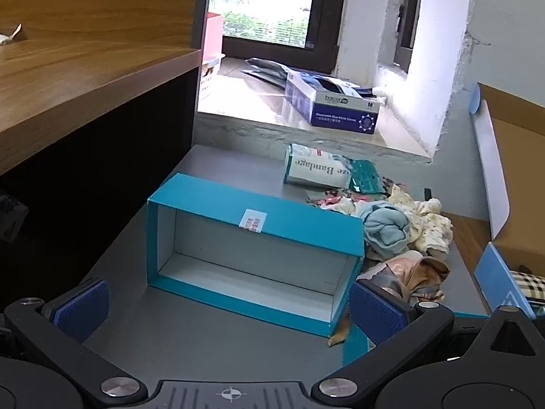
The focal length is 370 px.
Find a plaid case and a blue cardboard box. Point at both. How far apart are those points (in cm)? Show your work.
Plaid case: pixel (538, 289), depth ≈ 32.8 cm
Blue cardboard box: pixel (288, 271), depth ≈ 33.1 cm
Gap in the image plane ≈ 32.8 cm
Depth gap = 33.1 − 32.8 = 0.3 cm
Straight-line distance = √(gap in the image plane² + depth gap²) = √(32.8² + 0.3²) = 32.8 cm
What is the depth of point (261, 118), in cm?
62.9
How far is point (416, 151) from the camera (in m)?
0.590
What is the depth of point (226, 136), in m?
0.627
